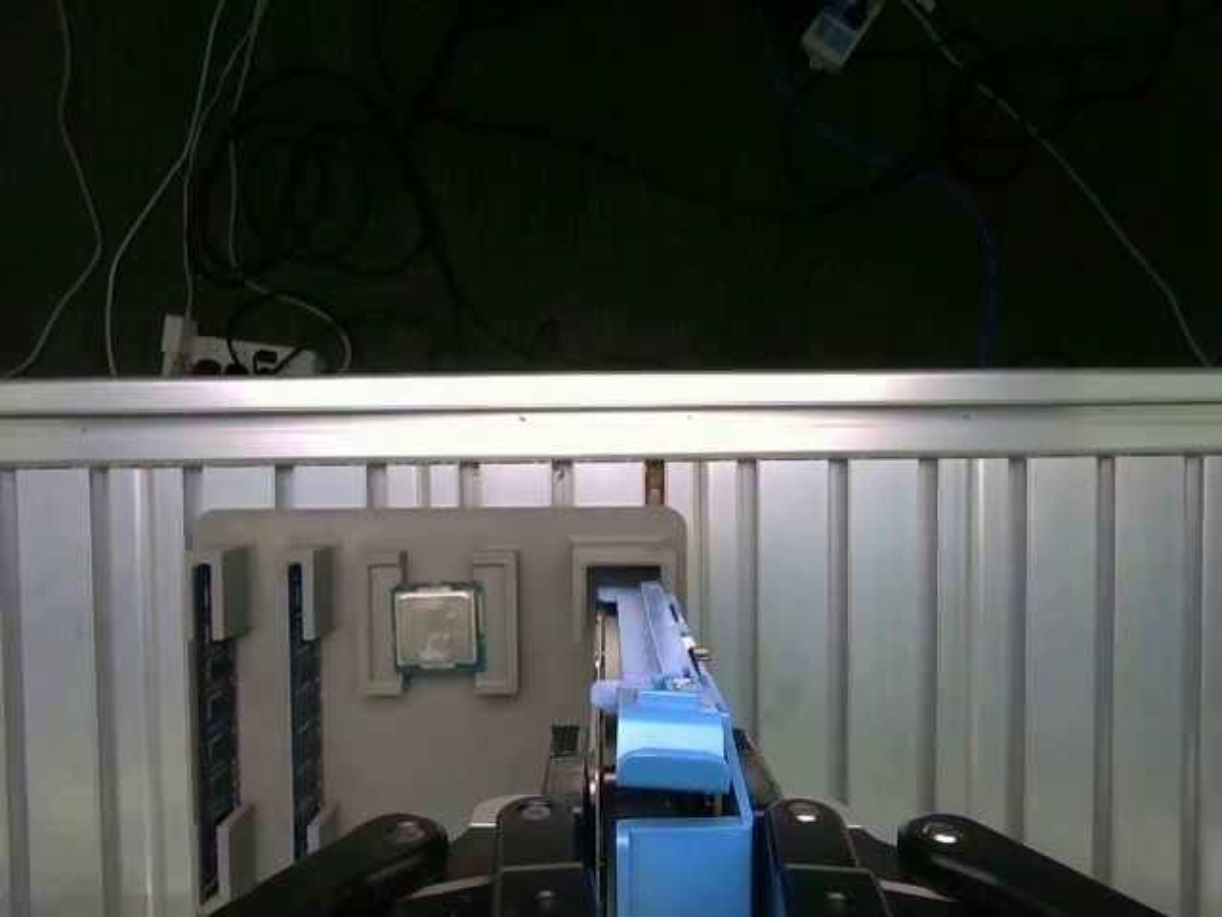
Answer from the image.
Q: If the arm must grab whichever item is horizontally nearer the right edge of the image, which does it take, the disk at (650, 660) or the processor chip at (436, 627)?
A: The disk
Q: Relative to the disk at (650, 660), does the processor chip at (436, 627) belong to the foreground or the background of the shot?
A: The background
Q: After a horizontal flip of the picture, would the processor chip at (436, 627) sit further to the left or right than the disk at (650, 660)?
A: Right
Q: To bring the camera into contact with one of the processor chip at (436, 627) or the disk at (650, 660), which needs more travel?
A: The processor chip
